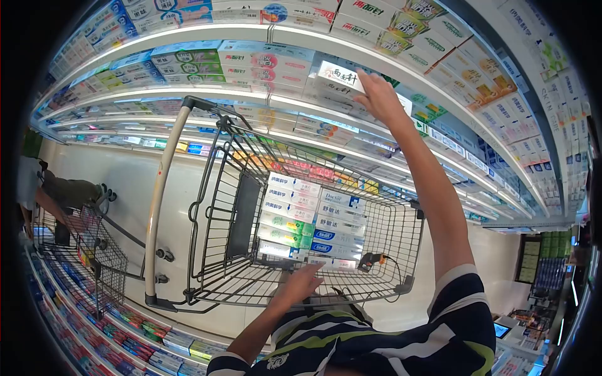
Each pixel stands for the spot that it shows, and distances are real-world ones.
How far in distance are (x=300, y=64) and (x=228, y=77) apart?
219mm

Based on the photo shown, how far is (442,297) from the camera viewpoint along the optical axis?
0.196 meters

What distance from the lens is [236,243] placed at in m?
0.601

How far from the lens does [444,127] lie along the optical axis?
0.564 meters

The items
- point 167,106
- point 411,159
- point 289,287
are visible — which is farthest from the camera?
point 167,106

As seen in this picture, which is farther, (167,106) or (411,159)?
(167,106)

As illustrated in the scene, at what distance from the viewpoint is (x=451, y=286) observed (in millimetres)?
189

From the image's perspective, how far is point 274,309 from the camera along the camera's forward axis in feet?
1.295

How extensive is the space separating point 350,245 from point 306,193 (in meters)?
0.319

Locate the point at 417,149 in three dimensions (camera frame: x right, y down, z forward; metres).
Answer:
(0.184, -0.092, 0.288)

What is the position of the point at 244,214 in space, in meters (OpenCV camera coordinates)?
(-0.229, 0.044, 0.637)

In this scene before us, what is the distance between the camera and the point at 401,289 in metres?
0.612

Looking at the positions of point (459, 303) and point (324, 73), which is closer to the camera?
point (459, 303)

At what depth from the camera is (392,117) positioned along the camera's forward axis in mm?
303

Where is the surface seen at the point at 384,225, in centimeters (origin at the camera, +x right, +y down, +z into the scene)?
(37.6, 11.9, 92.9)

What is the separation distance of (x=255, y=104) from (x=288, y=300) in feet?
1.950

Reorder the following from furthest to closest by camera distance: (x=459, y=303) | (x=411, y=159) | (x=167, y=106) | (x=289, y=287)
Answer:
(x=167, y=106)
(x=289, y=287)
(x=411, y=159)
(x=459, y=303)

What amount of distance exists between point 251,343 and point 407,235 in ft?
2.292

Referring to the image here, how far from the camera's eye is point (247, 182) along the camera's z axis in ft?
1.982

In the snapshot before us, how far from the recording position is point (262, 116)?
0.644 meters

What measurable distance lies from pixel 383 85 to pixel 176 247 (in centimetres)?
173.6

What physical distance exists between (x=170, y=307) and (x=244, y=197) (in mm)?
415
